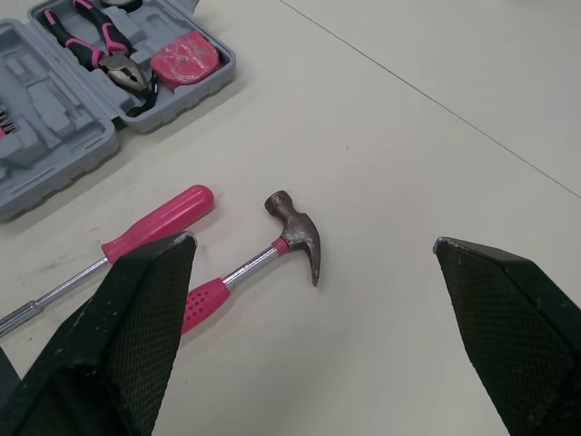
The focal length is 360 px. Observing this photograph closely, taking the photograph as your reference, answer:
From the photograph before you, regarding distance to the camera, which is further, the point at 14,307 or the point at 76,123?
the point at 76,123

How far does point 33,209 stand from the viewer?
0.273 metres

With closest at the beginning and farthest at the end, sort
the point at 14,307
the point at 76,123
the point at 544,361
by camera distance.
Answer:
the point at 544,361
the point at 14,307
the point at 76,123

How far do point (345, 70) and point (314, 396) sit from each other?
0.286 metres

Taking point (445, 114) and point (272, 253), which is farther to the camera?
point (445, 114)

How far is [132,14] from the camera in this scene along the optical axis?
36.2 cm

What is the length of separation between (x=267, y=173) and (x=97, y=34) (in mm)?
233

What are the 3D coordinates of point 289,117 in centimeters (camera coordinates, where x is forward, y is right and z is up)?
(31.4, 0.1, 9.1)

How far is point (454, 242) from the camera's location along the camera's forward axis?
3.68 inches

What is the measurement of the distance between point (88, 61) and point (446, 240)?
0.351 m

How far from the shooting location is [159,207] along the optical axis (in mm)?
276

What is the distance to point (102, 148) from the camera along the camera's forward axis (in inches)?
11.04

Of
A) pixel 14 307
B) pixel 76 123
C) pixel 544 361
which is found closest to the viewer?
pixel 544 361

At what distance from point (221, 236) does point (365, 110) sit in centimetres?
17.4

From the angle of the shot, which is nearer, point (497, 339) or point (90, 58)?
point (497, 339)

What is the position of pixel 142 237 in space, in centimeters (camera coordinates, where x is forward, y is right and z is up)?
(24.9, -10.3, -1.2)

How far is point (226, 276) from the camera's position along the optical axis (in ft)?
0.820

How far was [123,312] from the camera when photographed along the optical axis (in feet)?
0.197

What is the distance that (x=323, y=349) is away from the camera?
22.9cm

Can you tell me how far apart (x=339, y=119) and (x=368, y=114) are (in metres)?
0.027

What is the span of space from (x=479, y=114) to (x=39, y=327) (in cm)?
39.4

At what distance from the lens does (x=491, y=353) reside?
7.6 centimetres

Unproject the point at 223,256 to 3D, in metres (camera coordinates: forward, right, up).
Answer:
(0.259, -0.047, -0.027)
